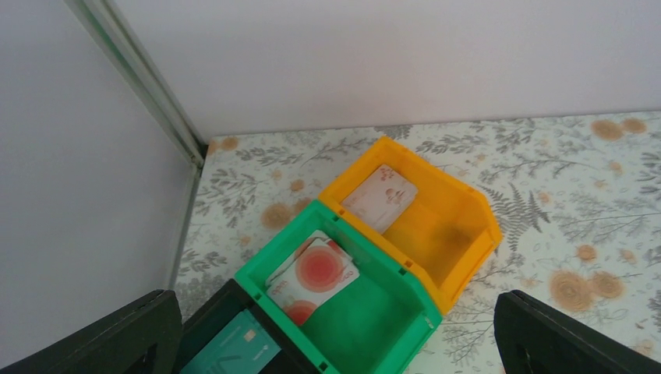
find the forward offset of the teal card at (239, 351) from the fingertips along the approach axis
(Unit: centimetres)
17.5
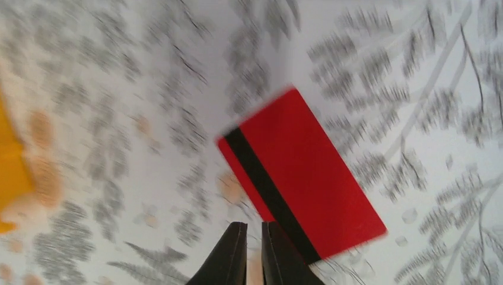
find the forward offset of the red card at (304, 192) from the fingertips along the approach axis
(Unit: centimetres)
3.6
